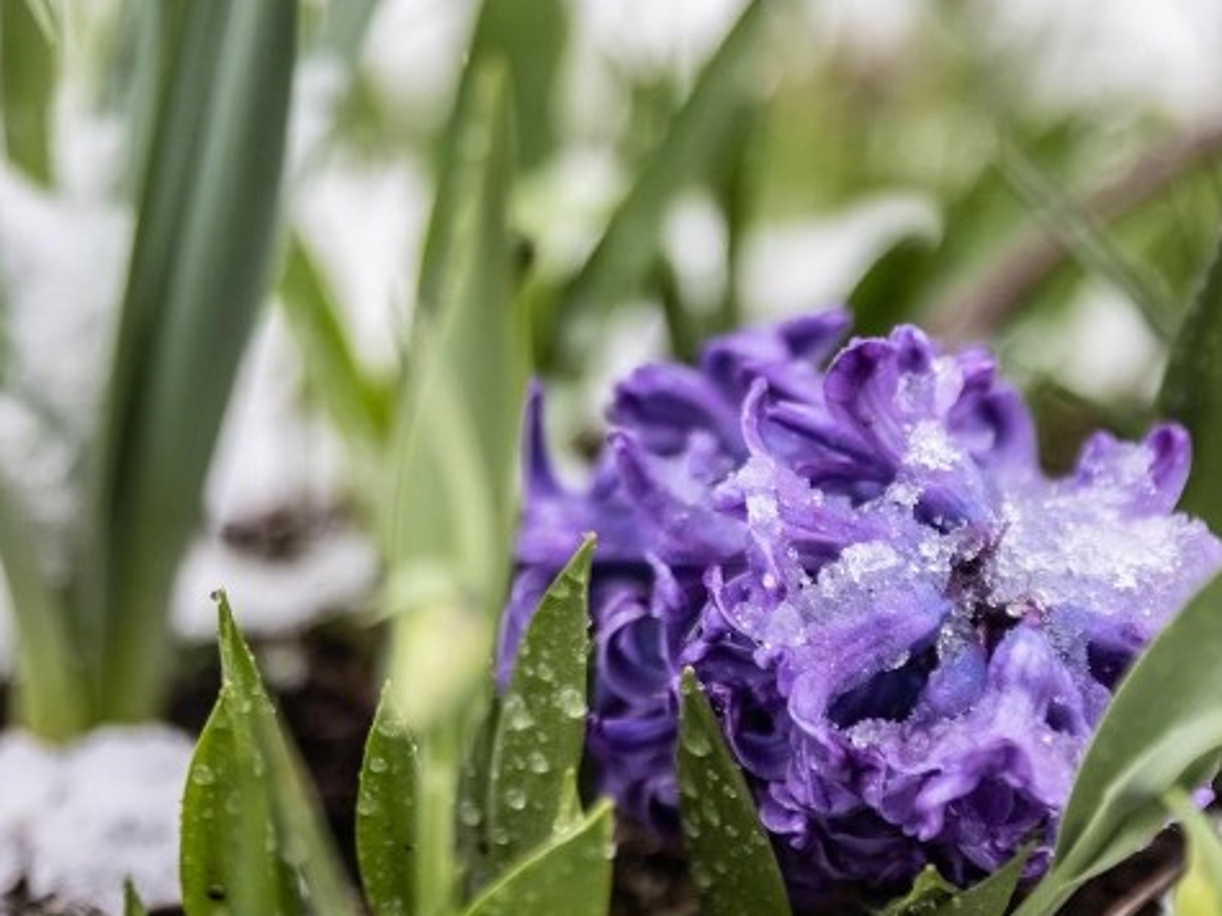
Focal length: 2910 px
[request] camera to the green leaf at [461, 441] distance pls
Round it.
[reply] 27 centimeters.
